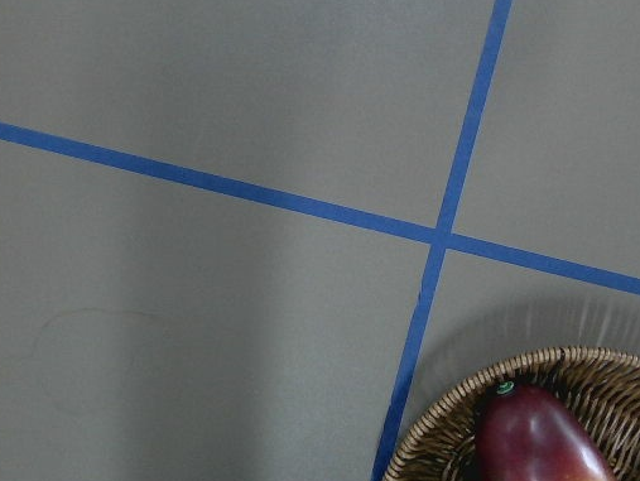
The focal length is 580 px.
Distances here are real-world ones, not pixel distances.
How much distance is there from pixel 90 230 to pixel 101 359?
0.081m

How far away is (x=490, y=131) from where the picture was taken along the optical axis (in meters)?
0.352

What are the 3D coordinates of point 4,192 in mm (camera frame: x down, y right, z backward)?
(-29, -192, -362)

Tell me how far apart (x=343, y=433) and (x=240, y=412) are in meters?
0.067

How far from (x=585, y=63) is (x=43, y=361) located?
38.2cm

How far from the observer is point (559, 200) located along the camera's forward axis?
1.168 ft

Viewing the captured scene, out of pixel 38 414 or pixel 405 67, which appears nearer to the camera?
pixel 405 67

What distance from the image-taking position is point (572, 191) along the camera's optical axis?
1.165ft

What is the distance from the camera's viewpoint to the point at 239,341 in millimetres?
370

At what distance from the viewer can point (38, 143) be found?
1.176 ft

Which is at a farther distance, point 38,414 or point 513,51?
point 38,414

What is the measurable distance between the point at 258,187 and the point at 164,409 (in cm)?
15.2

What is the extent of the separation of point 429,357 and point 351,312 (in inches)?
2.26

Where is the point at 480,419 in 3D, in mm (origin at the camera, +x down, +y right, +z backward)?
(106, 95, -347)

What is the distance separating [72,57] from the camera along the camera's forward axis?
35.2 centimetres

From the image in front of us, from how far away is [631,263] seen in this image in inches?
14.14

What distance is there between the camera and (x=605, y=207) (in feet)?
1.167

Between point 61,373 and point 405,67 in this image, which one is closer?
point 405,67

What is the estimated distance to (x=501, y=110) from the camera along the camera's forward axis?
1.150 ft

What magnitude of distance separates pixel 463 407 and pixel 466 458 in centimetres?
4.6

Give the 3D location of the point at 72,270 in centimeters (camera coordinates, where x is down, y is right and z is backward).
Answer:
(1.8, -15.2, -36.7)
